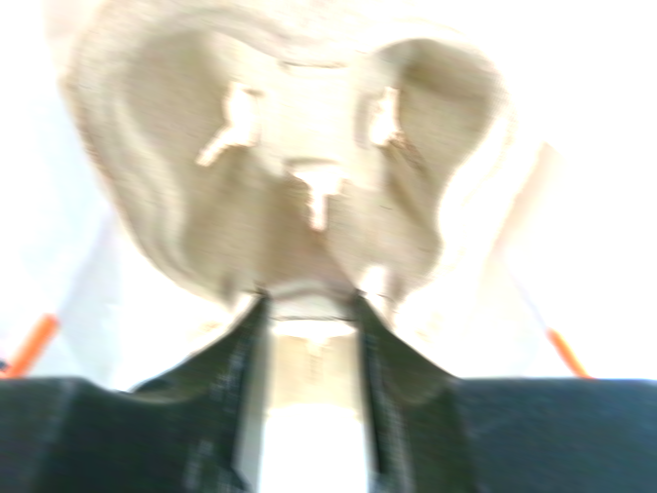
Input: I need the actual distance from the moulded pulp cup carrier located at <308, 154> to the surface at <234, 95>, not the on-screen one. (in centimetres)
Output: 3.1 cm.
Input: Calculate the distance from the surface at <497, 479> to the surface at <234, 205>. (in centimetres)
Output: 12.1 cm.
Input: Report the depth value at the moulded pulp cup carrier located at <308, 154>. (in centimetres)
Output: 14.0 cm.
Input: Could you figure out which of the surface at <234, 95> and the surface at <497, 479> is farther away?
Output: The surface at <234, 95>.
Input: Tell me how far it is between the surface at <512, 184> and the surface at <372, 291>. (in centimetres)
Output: 5.9 cm.
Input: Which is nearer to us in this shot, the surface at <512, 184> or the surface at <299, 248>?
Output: The surface at <512, 184>.
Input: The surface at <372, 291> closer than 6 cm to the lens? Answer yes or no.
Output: No.
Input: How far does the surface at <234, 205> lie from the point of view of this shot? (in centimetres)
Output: 13.7 cm.
